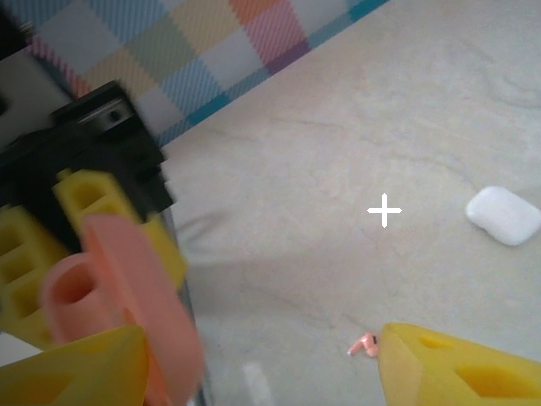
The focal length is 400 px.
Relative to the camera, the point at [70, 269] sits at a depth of 11.9 cm.
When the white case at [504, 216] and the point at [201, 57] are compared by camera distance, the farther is the point at [201, 57].
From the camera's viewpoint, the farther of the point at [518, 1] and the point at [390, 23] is the point at [390, 23].
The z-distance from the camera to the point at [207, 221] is 55.9 cm.
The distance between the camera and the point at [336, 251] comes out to 45.2 cm.
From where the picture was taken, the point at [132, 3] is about 56.7 cm away.
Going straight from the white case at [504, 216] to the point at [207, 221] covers 35.6 cm.
